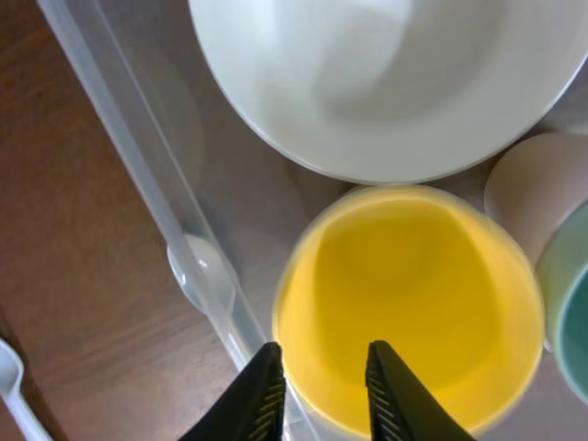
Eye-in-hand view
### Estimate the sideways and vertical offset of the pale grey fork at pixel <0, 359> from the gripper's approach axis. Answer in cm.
21.9 cm to the left, 12.6 cm down.

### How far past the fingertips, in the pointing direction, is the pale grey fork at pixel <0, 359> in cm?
12.4 cm.

